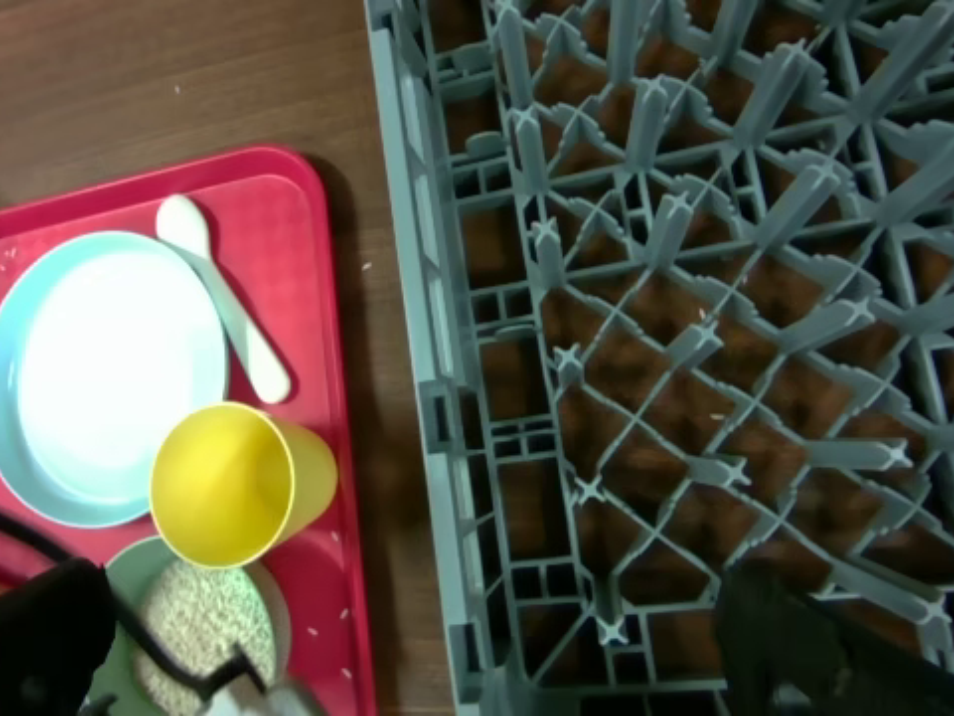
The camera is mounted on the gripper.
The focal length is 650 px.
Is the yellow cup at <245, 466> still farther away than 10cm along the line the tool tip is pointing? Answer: yes
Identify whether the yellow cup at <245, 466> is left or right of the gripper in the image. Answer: left
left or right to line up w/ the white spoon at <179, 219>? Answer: left
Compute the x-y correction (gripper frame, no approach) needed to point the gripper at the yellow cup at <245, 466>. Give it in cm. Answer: 9.3cm to the left, then 13.7cm down
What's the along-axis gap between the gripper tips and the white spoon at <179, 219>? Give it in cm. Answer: 33.3cm
